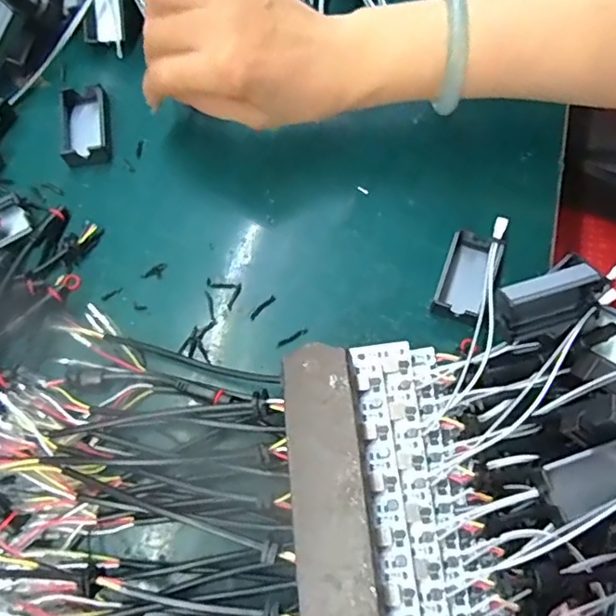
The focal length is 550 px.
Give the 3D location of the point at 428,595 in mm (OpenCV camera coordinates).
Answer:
(55, 131, 253)

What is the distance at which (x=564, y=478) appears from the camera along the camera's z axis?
284 mm

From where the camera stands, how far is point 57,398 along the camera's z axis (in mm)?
310

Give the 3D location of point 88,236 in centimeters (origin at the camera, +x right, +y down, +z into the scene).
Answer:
(-13.8, -4.5, 34.9)

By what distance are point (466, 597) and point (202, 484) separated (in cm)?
13.8

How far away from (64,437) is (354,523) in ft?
0.53

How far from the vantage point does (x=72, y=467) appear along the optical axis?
0.29 metres

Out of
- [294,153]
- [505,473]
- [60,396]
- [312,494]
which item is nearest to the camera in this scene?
[312,494]

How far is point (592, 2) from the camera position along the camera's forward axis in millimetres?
277

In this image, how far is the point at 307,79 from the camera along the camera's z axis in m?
0.31

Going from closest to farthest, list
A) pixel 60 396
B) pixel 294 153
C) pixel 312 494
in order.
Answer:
pixel 312 494
pixel 60 396
pixel 294 153

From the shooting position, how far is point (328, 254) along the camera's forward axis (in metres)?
0.34

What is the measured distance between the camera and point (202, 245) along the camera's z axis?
0.35m

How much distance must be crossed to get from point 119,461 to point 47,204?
179 mm

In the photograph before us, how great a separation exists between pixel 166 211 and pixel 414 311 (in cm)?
17.1

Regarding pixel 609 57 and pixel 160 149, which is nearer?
pixel 609 57

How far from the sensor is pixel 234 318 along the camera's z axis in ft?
1.09

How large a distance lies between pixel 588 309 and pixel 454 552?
146 millimetres

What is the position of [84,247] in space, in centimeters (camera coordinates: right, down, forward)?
(-14.0, -3.8, 34.9)

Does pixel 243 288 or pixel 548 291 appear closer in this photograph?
pixel 548 291

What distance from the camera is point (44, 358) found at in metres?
0.33

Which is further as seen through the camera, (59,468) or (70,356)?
(70,356)

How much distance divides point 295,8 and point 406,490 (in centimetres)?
26.7
